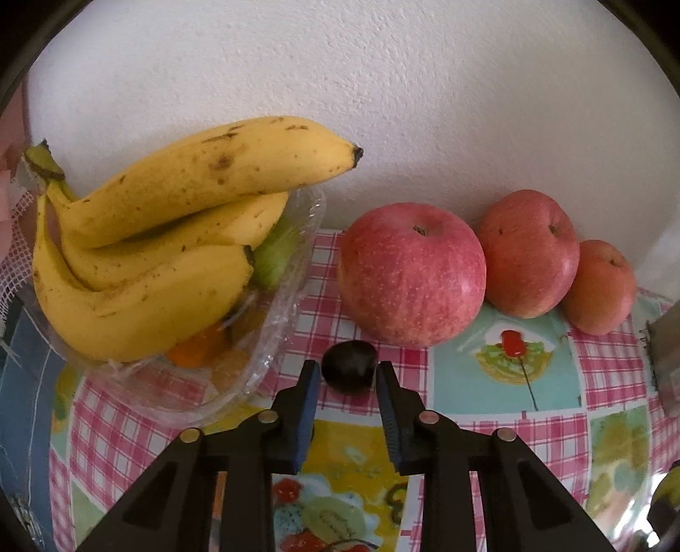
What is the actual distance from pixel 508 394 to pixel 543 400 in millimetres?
29

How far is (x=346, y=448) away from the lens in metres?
0.11

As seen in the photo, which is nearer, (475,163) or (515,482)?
(515,482)

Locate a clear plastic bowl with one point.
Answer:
(272, 353)

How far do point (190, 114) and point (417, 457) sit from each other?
0.844ft

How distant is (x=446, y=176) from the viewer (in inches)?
6.68

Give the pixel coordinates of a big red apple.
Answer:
(411, 274)

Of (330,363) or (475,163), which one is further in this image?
(475,163)

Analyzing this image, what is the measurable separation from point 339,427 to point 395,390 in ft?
0.14

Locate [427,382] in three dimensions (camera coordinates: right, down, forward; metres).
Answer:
(0.045, 0.045, 0.130)

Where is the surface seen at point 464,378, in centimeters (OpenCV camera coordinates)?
(6.7, 4.5, 13.0)

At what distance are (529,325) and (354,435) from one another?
13.8 centimetres

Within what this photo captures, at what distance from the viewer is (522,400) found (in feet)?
0.39

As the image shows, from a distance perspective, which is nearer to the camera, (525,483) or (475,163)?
(525,483)

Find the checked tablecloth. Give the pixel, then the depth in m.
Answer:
(489, 425), 0.113 m

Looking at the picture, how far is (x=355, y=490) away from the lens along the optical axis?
0.315ft

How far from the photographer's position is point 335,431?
11.4cm

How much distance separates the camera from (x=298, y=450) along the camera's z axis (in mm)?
66

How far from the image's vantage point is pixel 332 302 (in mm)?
161

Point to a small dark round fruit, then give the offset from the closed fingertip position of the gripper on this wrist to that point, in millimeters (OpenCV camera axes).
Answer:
[349,366], offset (3, -4, -16)

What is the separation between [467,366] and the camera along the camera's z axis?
135 mm
